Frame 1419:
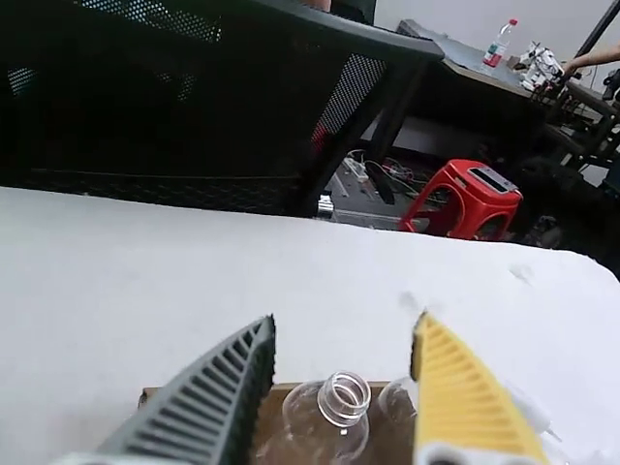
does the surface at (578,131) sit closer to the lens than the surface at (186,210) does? no
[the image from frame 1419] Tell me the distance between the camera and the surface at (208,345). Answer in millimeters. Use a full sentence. Seen from the camera, the surface at (208,345) lies at a depth of 305 mm.
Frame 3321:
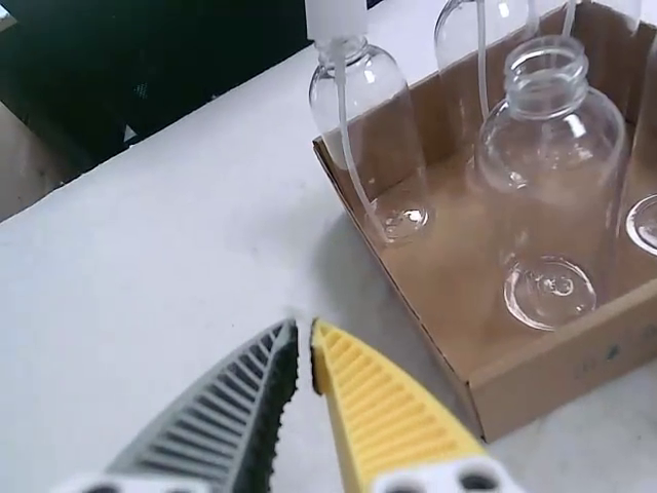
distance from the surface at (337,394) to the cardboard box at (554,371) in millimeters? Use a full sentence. The Euclidean distance from the surface at (337,394) to the cardboard box at (554,371) measures 90 mm.
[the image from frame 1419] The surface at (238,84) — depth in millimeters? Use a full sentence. Measured from the camera, the surface at (238,84) is 464 mm away.
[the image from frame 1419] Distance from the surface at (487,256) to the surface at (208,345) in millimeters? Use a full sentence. Measured in 3D, the distance from the surface at (208,345) to the surface at (487,256) is 365 mm.
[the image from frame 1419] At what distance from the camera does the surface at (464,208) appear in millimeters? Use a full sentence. The depth of the surface at (464,208) is 1520 mm.
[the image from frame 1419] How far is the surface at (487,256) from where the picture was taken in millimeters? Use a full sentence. The scene depth at the surface at (487,256) is 528 mm.
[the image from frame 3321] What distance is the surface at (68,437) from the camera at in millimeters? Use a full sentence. The surface at (68,437) is at a depth of 256 mm.
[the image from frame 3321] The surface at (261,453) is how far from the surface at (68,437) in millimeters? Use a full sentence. The vector from the surface at (68,437) to the surface at (261,453) has a length of 220 mm.
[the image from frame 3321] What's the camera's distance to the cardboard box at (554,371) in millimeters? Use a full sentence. Seen from the camera, the cardboard box at (554,371) lies at a depth of 157 mm.
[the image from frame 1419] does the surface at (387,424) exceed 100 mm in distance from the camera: yes
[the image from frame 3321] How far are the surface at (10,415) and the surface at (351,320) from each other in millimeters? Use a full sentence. Measured point to point, the surface at (10,415) and the surface at (351,320) are 218 mm apart.
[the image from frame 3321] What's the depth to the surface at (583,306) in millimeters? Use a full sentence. In camera coordinates, the surface at (583,306) has a depth of 201 mm.
